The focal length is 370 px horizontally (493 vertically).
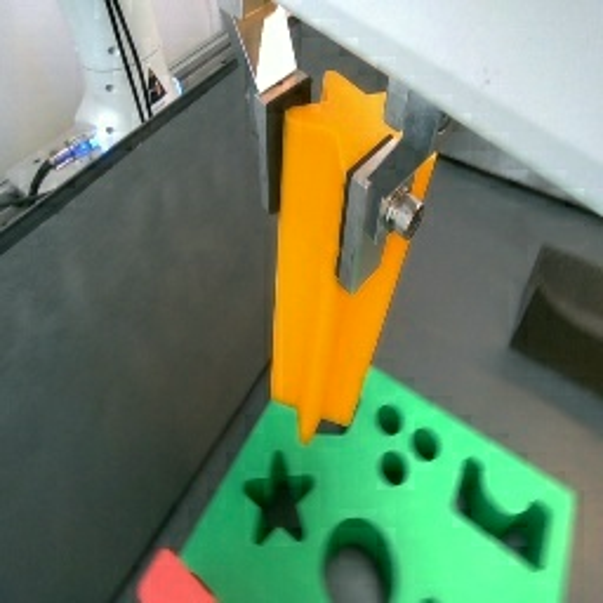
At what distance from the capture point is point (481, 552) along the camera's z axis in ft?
0.844

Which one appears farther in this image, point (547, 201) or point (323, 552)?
point (547, 201)

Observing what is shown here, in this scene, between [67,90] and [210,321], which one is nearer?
[210,321]

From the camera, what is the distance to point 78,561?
28.4 cm

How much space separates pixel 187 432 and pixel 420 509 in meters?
0.207

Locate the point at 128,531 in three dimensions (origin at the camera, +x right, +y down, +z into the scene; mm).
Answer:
(-139, 143, 306)

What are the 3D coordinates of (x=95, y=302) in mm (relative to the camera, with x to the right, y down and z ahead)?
(-167, -1, 308)

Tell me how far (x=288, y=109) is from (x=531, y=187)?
0.521 metres

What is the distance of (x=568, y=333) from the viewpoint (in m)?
0.349

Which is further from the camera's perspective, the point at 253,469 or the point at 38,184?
the point at 38,184

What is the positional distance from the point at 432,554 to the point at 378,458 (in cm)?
6.3

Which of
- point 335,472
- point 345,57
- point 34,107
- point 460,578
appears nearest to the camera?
point 460,578

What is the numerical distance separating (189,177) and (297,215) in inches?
10.09

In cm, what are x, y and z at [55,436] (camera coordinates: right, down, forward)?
(-18.5, 7.7, 28.3)

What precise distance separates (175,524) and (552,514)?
302 millimetres

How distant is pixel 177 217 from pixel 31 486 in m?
0.202

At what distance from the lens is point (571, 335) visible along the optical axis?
349mm

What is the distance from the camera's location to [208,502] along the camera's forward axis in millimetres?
334

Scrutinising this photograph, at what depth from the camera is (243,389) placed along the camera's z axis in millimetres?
380

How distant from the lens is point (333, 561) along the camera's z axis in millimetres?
300

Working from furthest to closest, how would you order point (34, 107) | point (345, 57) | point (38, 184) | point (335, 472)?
point (34, 107)
point (38, 184)
point (345, 57)
point (335, 472)

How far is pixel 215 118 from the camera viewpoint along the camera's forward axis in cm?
38.9

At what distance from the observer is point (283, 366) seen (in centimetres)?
19.8
